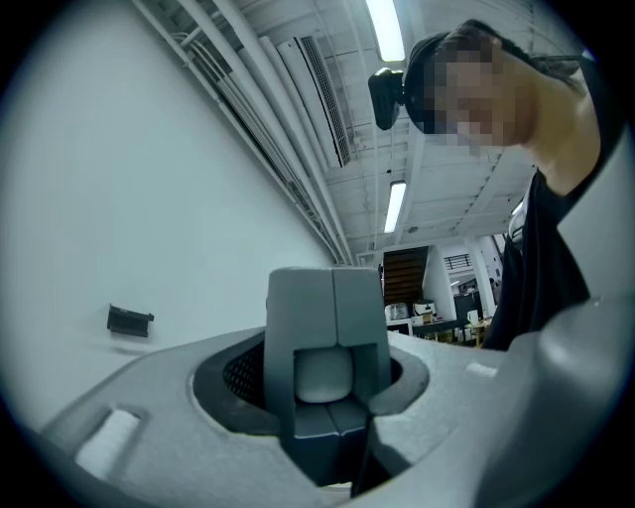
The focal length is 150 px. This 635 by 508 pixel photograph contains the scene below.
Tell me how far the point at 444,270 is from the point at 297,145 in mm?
3879

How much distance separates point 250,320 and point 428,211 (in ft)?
10.951

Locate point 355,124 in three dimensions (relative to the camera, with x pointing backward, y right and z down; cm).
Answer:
(-124.6, 45.1, -131.3)

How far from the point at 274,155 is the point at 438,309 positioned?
15.439 feet

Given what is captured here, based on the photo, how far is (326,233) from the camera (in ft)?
9.172

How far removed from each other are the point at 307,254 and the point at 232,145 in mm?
1640

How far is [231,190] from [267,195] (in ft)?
1.614

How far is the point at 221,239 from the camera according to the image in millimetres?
878

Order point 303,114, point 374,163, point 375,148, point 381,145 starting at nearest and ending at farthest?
point 303,114, point 375,148, point 381,145, point 374,163

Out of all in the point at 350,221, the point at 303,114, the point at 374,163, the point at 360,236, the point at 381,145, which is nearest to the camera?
the point at 303,114

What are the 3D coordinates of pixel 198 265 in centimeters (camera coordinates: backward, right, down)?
(-70.1, -61.4, 7.8)

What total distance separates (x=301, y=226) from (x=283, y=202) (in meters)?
0.510

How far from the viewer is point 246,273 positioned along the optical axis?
1.046 meters

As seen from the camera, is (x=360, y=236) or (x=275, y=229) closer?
(x=275, y=229)

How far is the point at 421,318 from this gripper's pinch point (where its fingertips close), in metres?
4.188

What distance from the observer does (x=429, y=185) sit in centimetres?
188.1

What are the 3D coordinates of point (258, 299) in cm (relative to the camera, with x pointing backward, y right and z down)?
(-111.2, -42.2, 37.8)

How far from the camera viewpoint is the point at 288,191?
164.0 centimetres

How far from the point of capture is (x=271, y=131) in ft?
3.647

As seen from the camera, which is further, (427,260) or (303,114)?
(427,260)

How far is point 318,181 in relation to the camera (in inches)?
60.89

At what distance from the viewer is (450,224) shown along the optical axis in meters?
2.727

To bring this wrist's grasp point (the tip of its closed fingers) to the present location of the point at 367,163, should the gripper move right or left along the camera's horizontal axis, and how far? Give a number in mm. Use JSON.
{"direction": "right", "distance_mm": 694}

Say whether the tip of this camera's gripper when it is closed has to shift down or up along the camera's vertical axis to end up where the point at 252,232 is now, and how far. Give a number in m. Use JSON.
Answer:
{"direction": "up", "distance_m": 0.206}

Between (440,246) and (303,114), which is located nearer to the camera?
(303,114)

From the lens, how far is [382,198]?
2.239 metres

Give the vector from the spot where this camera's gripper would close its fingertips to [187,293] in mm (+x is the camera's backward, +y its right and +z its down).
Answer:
(-498, -633, 158)
